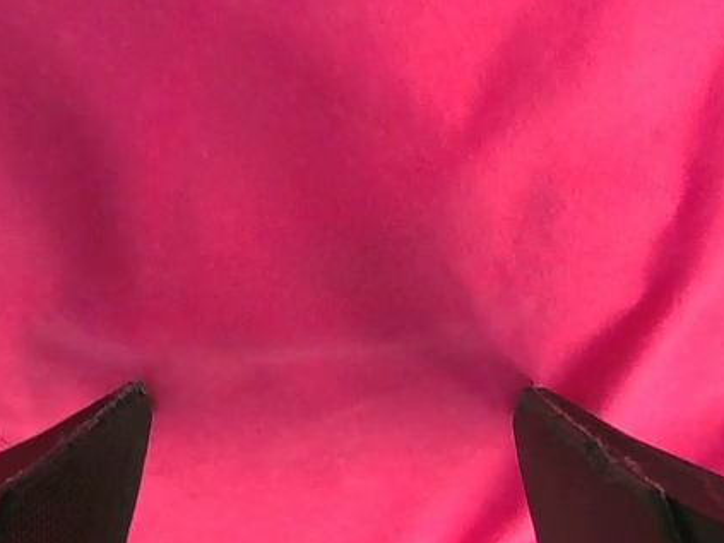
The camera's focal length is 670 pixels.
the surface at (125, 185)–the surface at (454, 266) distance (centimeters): 7
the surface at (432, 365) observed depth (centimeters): 15
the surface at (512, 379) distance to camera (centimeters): 15
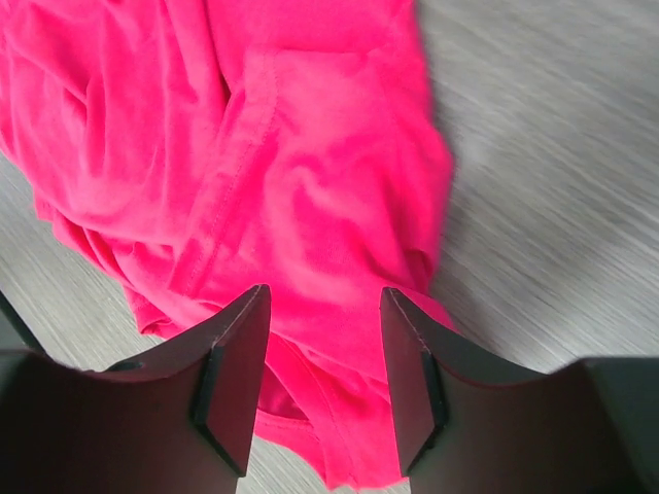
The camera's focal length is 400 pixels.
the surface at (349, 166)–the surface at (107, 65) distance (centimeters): 21
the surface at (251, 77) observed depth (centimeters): 23
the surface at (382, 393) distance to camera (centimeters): 22
